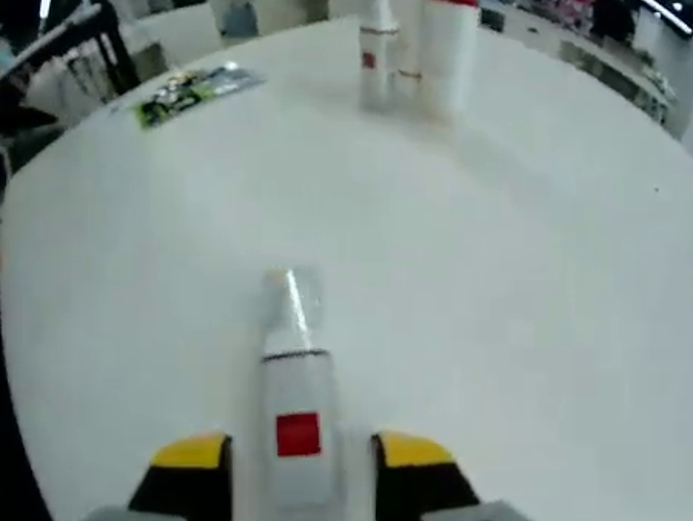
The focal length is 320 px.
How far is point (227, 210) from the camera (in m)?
0.20
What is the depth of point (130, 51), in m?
1.21
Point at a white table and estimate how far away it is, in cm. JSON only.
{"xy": [549, 282], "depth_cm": 15.2}
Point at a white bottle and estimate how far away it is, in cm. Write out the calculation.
Pixel: (299, 436)
Endpoints: (261, 423), (337, 418)
Size in the image = √((337 - 261)² + (423 - 418)²) = 76 px
True size ≈ 2.5 cm
Distance from the camera = focal length · true size / size in the image = 320 · 2.5 / 76 = 10.5 cm
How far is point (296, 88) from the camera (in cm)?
30.7
